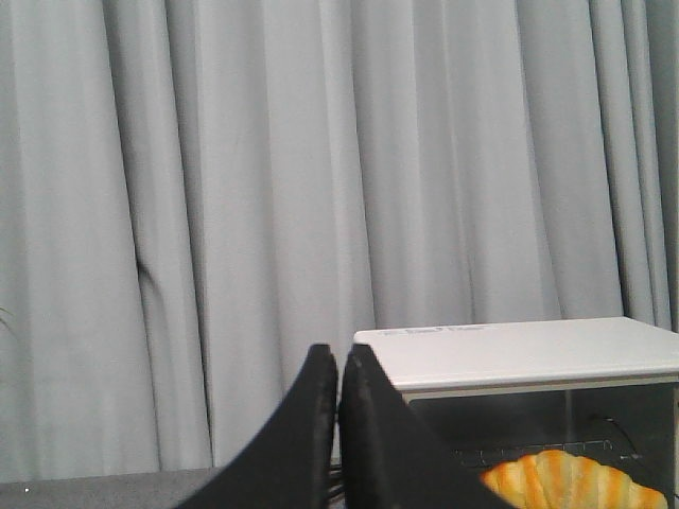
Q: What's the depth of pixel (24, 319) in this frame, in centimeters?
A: It's roughly 74 centimeters from the lens.
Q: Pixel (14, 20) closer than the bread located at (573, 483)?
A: no
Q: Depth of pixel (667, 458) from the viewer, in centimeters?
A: About 52 centimeters from the camera.
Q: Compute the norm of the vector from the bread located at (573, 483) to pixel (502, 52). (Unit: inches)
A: 22 inches or so.
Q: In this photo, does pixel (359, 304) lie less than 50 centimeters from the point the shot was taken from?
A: no
